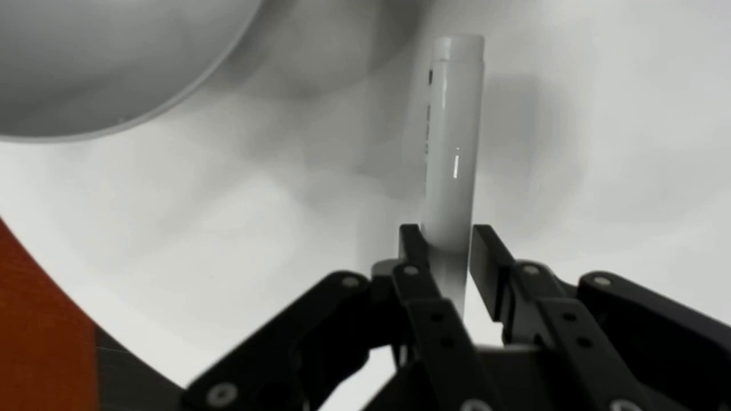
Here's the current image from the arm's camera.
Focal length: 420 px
Can you tell if point (x=133, y=341) is closer to the camera than point (x=483, y=242)?
no

How far apart, point to point, are the bowl located at (x=115, y=68) and point (x=490, y=29)? Use centimetres. Round it.
about 15 cm

distance camera the bowl located at (x=115, y=68)
Use centimetres. Round it.
about 17 cm

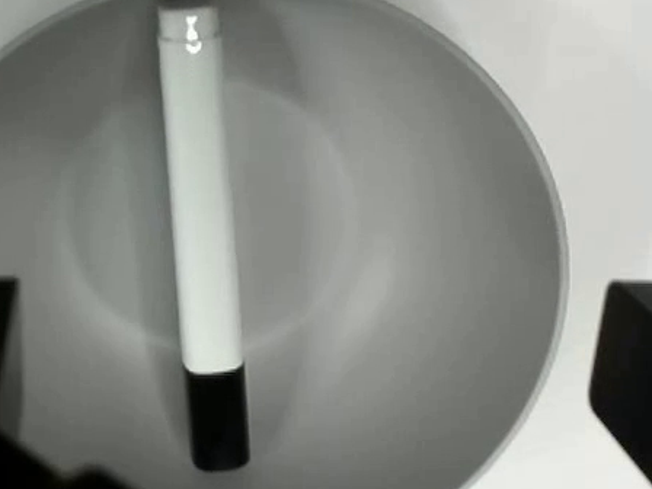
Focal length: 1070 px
How far apart, point to point, are point (x=492, y=42) and the bowl located at (x=416, y=211)? Use centimetres. Round it.
about 5 cm

distance camera the bowl located at (x=416, y=211)
Use centimetres. Round it.
about 33 cm

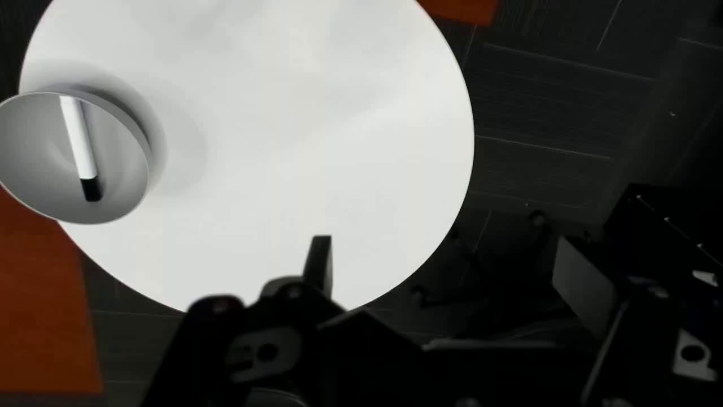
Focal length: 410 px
How far apart, point to point, are the grey bowl located at (x=39, y=158) and point (x=412, y=65)? Use centimetres. Round it.
about 48 cm

distance camera the grey bowl located at (x=39, y=158)
Use centimetres. Round it.
about 52 cm

